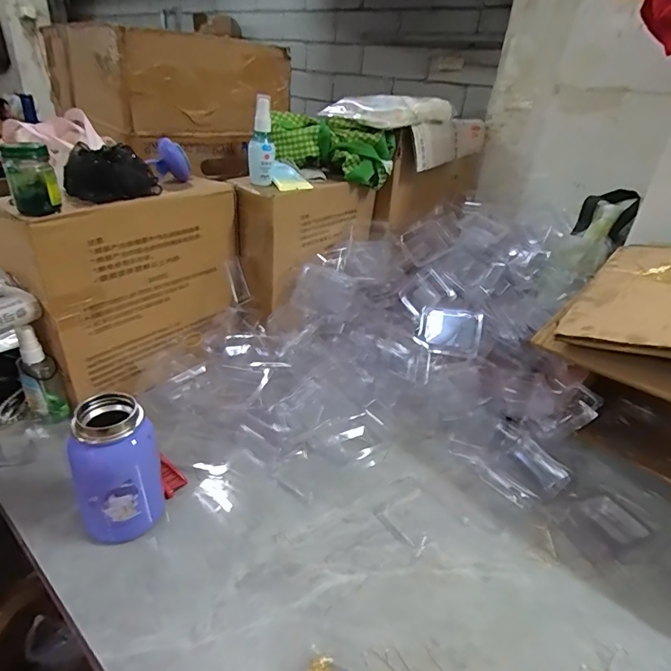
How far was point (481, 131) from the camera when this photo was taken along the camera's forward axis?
0.961m

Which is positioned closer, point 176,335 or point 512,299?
point 176,335

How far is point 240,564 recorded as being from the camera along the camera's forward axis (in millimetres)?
437

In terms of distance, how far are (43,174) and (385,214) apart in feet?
1.884

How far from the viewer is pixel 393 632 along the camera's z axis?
39.1cm

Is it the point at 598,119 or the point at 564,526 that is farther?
the point at 598,119

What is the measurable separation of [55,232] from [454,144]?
28.94 inches

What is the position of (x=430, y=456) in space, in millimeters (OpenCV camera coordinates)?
(128, 162, 587)

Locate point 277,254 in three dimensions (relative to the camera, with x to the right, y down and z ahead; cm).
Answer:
(-9.2, -12.9, 69.4)

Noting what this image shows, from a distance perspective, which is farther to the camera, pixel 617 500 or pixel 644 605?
pixel 617 500

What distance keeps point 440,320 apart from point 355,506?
330mm

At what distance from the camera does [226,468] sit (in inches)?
21.23

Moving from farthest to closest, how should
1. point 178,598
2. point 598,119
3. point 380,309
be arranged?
point 598,119 > point 380,309 > point 178,598

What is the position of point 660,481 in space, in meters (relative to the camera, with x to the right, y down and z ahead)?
(0.432, 0.194, 0.580)

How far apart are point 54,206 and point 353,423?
44.1cm

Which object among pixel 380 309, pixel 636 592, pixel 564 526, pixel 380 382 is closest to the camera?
pixel 636 592

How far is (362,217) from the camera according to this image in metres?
0.828

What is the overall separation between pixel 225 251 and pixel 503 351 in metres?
0.484

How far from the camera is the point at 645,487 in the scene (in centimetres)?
56.6

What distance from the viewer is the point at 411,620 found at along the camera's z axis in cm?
40.2

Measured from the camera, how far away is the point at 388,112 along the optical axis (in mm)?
724

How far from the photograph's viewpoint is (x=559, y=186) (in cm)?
94.7

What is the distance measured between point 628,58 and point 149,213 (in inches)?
35.49
